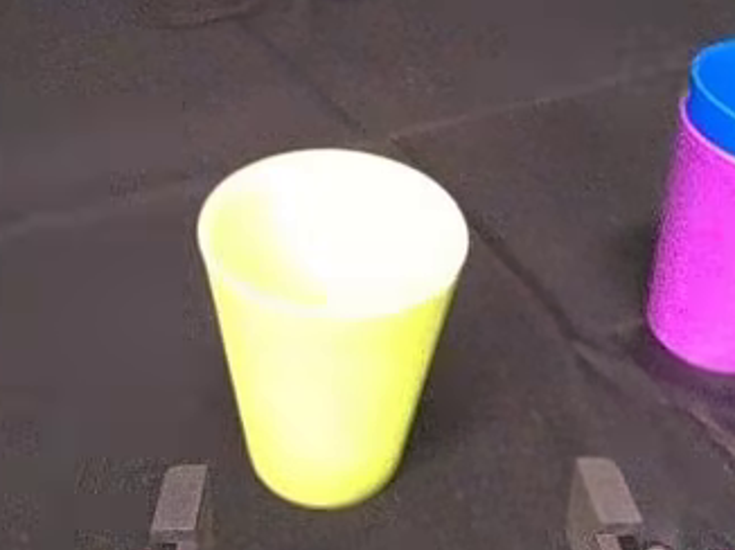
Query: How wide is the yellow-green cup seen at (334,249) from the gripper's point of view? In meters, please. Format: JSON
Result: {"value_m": 0.054}
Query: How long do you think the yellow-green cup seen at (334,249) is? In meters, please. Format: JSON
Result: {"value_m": 0.092}
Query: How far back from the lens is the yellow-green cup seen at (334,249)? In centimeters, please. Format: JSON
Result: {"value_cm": 24.2}
